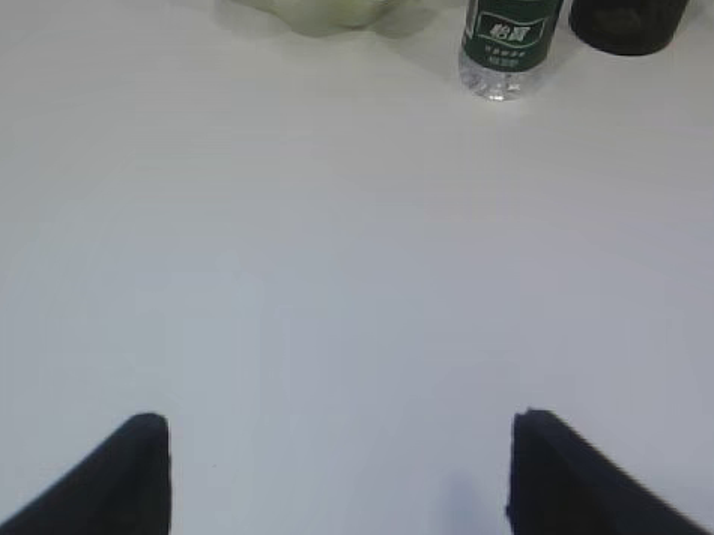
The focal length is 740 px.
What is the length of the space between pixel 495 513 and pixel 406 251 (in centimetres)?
15.9

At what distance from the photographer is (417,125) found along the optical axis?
0.510 m

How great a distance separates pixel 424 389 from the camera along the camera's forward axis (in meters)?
0.382

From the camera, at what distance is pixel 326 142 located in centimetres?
49.6

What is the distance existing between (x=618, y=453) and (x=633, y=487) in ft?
0.966

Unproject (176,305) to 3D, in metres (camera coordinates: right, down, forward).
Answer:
(-0.100, 0.021, 0.408)

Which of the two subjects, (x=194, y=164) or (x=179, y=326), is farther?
(x=194, y=164)

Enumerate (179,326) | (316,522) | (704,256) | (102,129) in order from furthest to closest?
(102,129) > (704,256) > (179,326) > (316,522)

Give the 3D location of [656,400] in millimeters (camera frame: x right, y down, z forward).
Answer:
(152, 68, 385)

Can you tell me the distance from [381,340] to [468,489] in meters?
0.090

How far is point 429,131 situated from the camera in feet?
1.663

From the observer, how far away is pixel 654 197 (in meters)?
0.476

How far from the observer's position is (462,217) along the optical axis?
18.05 inches

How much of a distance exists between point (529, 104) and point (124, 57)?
0.973 feet

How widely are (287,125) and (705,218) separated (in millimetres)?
272

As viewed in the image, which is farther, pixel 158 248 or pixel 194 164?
pixel 194 164

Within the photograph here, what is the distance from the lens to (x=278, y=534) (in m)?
0.333

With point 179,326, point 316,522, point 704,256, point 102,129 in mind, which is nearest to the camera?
point 316,522

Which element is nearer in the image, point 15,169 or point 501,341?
point 501,341

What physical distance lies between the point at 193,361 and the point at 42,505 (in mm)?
303

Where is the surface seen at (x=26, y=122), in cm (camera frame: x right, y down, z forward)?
(-22.4, -9.8, 49.5)

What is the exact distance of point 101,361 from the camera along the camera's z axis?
385 millimetres

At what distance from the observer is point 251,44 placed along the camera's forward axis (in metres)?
0.560
